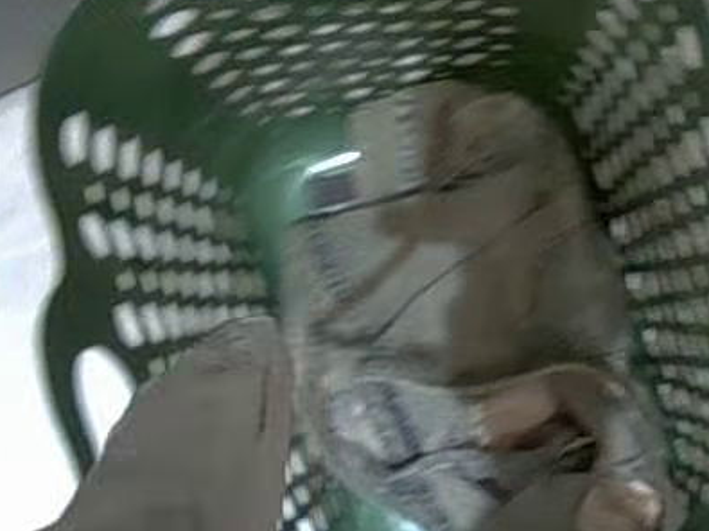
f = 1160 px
Input: What depth would a depth sensor at the camera report for the point at x=320, y=0? Tell me briefly.
Output: I'd say 58.0cm.
Input: Pick the farther one: the point at x=130, y=286 or the point at x=424, y=185. Tell me briefly.
Output: I think the point at x=424, y=185.
Input: Range to the point at x=569, y=515? Tell me briefly.
Output: Close to 69.4cm.
Input: Length of the straight line joining the point at x=424, y=454 and the point at x=424, y=185? Tell me briefly.
Output: 16.8cm or so.
Input: How far back from the lens is the point at x=376, y=122? Tell me briefly.
Output: About 74.0cm from the camera.
Input: Depth to the point at x=424, y=454, please. Tell me briefly.
Output: It's roughly 72.7cm from the lens.
